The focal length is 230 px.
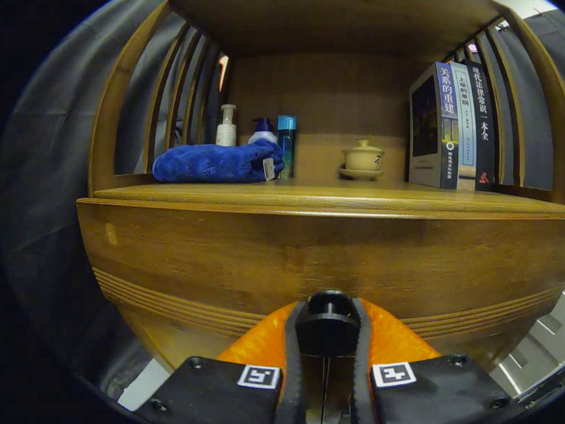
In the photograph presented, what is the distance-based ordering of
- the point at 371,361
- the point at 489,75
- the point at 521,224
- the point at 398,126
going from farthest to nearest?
the point at 398,126 → the point at 489,75 → the point at 521,224 → the point at 371,361

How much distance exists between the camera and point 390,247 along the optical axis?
0.138 meters

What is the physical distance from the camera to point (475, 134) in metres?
0.250

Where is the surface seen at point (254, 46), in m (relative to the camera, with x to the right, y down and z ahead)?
(-0.104, -0.490, 0.464)

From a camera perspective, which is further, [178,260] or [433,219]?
[178,260]

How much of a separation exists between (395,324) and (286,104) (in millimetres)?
567

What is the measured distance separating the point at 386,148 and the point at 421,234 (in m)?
0.419

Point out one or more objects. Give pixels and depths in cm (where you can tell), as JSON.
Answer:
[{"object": "towel", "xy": [216, 163], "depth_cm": 29.8}, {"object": "blue-capped bottle", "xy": [263, 131], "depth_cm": 46.3}, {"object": "countertop", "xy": [331, 196]}, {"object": "pump bottle", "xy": [226, 126], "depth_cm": 48.4}, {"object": "books", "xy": [452, 124], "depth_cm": 26.0}, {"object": "dark round drawer knob", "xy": [328, 305]}]

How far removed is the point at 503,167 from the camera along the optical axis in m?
0.232

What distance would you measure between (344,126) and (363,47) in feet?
0.872

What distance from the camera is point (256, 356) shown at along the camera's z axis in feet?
0.287

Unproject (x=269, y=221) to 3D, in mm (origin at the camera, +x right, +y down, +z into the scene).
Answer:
(-8, 7, 149)

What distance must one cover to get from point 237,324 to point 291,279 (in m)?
0.068

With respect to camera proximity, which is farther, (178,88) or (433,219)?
(178,88)

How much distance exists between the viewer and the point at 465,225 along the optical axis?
0.411 feet

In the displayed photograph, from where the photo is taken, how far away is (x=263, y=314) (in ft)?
0.530

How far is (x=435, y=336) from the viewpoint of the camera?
0.136 meters

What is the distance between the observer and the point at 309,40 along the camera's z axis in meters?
0.426
